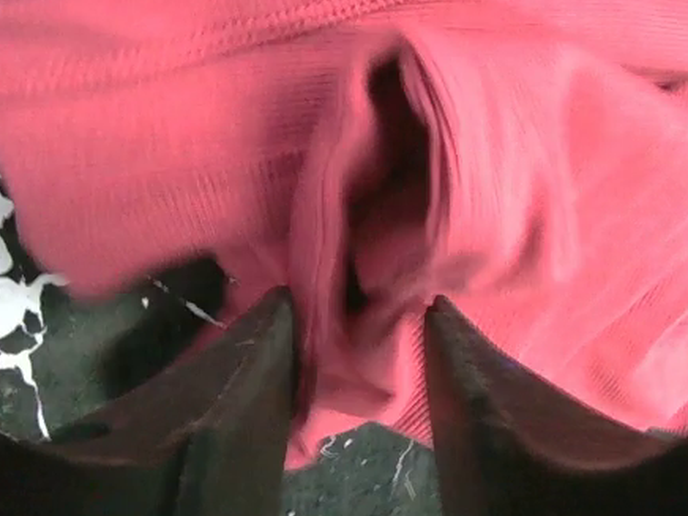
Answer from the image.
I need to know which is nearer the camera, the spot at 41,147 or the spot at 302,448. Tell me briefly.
The spot at 41,147, I think.

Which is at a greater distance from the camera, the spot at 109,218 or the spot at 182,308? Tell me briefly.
The spot at 182,308, it's more distant.

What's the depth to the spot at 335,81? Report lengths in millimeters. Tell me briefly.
About 145 mm from the camera.

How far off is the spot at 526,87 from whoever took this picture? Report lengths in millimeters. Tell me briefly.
Somewhere near 157 mm.

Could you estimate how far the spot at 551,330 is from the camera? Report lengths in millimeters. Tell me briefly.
I'd say 201 mm.

